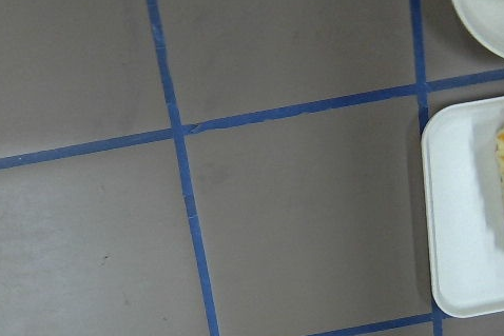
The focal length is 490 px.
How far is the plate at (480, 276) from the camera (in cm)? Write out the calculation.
True size ≈ 22.2 cm
Edge pixels: (491, 99), (491, 312)
Size in the image = 312 − 99 = 213 px
Distance = focal length × true size / size in the image = 490 × 22.2 / 213 = 51.1 cm
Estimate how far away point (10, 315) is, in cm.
50.5
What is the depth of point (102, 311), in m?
0.51
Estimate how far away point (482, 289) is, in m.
0.52
